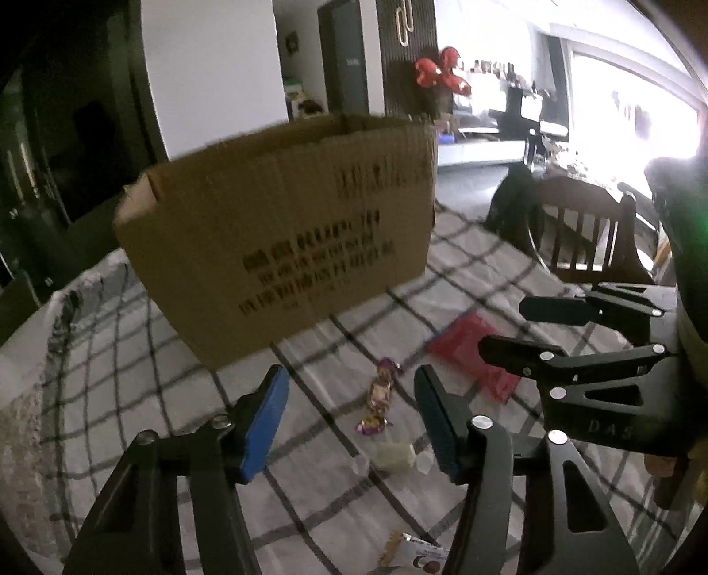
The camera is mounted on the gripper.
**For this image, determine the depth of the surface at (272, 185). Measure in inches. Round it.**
5 in

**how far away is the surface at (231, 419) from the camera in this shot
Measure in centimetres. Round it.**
8 cm

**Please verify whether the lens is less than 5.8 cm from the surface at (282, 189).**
no

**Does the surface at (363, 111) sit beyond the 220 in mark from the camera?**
no

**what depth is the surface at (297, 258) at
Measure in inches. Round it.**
7 in

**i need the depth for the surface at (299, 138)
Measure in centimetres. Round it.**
25 cm

